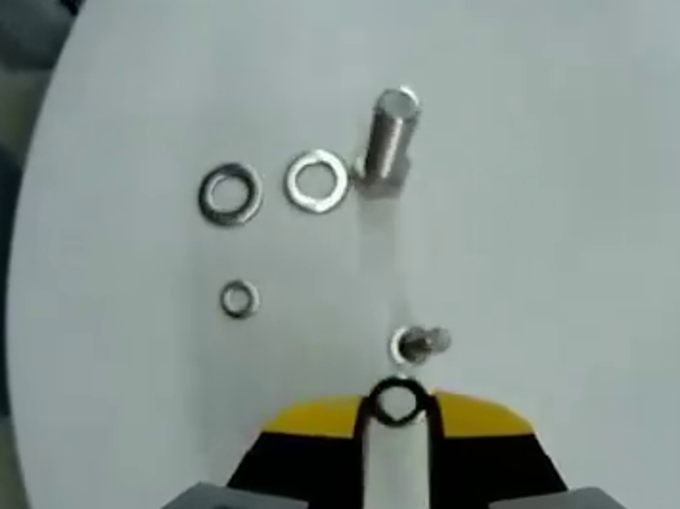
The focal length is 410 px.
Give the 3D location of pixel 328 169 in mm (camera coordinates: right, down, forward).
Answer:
(-7, -47, 220)

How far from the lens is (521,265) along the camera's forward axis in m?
0.208

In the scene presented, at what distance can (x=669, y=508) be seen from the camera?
163mm

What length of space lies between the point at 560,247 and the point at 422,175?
0.302 feet

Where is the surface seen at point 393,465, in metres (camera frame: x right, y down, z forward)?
(0.024, 0.105, 0.179)

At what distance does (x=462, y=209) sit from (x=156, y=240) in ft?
0.556

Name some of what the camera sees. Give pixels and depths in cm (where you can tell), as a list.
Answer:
- small washer [397,402]: 18.6 cm
- small bolt [422,343]

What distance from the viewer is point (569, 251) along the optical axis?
0.210m

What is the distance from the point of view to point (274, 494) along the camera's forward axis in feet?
0.225

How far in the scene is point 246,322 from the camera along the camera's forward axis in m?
0.197

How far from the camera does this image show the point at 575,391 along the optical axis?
189 millimetres

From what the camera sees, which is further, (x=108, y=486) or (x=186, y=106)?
(x=186, y=106)

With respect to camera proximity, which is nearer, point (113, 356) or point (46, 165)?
point (113, 356)

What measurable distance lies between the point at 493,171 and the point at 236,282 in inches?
6.17

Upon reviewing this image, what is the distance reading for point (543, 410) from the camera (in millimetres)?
187

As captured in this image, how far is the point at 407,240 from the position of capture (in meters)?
0.210

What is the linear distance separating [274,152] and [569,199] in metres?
0.180
